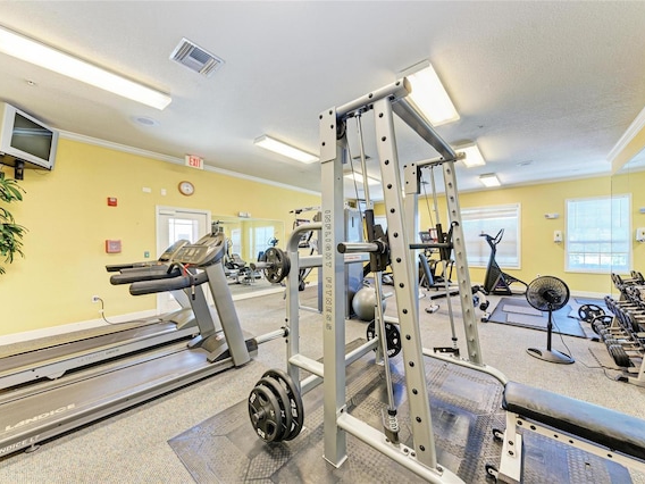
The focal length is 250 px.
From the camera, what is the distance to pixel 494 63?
2190 millimetres

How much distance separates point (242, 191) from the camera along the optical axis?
19.5 ft

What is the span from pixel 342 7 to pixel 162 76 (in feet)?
6.11

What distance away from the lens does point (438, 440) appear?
1609 millimetres

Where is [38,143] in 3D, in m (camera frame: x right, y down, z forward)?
(-3.60, -1.25, 3.37)

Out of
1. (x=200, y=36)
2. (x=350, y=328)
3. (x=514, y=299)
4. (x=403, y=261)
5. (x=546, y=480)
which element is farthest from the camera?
(x=514, y=299)

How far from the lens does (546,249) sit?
598 centimetres

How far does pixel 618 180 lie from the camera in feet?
13.9

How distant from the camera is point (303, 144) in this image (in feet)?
13.5

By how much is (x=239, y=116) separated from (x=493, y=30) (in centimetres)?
274

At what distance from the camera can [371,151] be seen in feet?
14.7

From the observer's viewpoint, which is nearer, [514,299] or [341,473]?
[341,473]

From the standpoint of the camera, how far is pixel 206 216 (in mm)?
5290

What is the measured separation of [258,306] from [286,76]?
13.7 feet

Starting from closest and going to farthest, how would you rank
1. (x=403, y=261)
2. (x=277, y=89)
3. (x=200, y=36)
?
(x=403, y=261), (x=200, y=36), (x=277, y=89)

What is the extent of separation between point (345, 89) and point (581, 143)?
4156 mm

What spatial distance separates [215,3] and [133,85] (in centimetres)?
141

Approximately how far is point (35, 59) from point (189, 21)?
145 cm

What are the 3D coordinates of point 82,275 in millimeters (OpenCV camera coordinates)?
(-3571, 501, 3937)

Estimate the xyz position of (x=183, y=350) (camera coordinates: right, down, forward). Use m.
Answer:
(-1.53, 1.20, 2.87)

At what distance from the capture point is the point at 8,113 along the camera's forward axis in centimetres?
303

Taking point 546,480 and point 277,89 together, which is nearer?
point 546,480

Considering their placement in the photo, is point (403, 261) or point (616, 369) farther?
point (616, 369)
